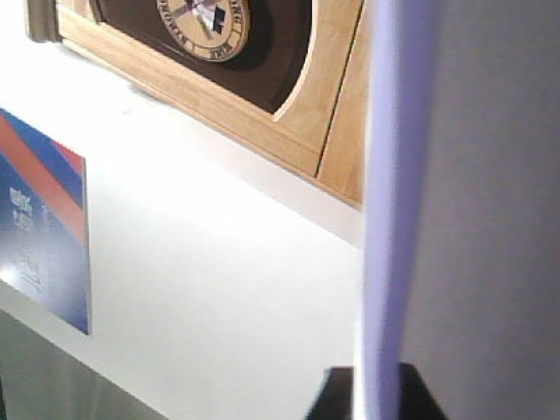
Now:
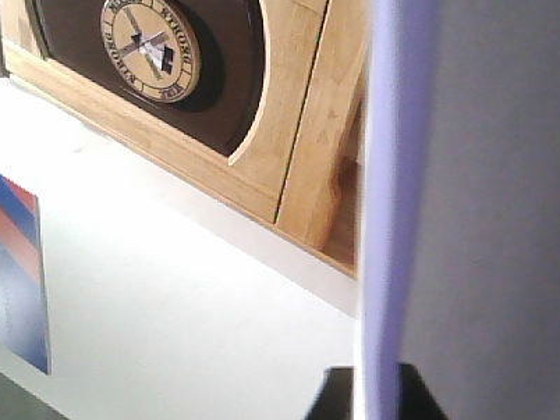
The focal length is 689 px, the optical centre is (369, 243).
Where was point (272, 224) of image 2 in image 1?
[313, 178]
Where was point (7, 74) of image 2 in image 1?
[60, 39]
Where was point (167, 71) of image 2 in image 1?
[218, 31]
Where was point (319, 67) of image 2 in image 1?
[364, 24]
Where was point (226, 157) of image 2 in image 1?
[271, 114]
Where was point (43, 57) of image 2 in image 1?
[97, 22]
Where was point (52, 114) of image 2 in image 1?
[102, 77]
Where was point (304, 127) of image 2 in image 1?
[347, 82]
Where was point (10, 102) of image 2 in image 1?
[62, 66]
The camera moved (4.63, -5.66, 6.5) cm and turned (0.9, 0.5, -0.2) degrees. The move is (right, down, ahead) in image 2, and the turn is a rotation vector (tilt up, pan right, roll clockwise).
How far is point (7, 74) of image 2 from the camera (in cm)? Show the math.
In image 1: (60, 39)
Lens distortion: small
Without the rotation = (60, 39) rotated by (-0.9, -0.5, 0.2) degrees = (55, 49)
Shift in x = 55 - 7 = 48 px
Pixels from centre = 55 - 369 = -314 px
Depth = (focal length * move right - pixels from centre * move ahead) / shift = (689 * 4.63 - (-314) * 6.5) / 48 = (3190.07 - (-2041)) / 48 = 5231.07 / 48 = 109.0 cm
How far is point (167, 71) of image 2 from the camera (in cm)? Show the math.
In image 1: (218, 31)
Lens distortion: small
Without the rotation = (218, 31) rotated by (-0.9, -0.5, 0.2) degrees = (213, 42)
Shift in x = 213 - 167 = 46 px
Pixels from centre = 213 - 369 = -156 px
Depth = (focal length * move right - pixels from centre * move ahead) / shift = (689 * 4.63 - (-156) * 6.5) / 46 = (3190.07 - (-1014)) / 46 = 4204.07 / 46 = 91.4 cm
